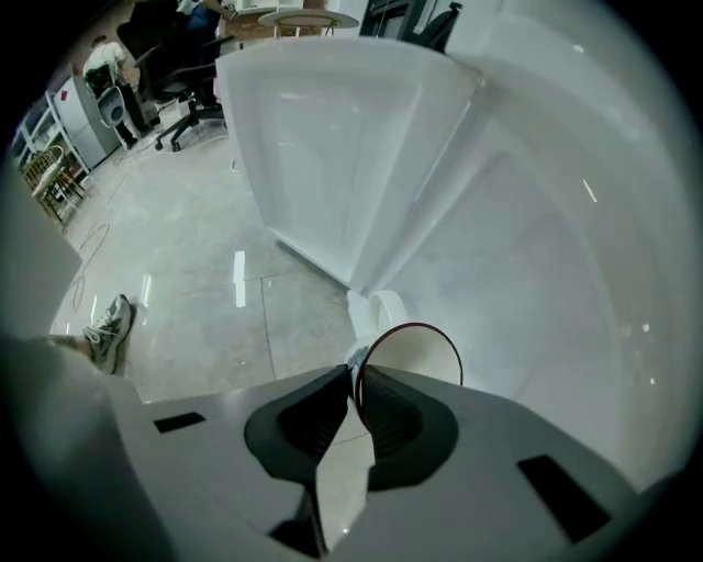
What is the direct line distance between the surface at (286, 373) and the surface at (387, 238)?
0.321 m
How far away does the surface at (237, 355) sit from the point where this was shot?
0.295 m
Please tell me the depth of the surface at (387, 238) as seen from the camera.
0.201 m
Has the surface at (266, 311) got more than 0.5 m of space between it and the camera?
No
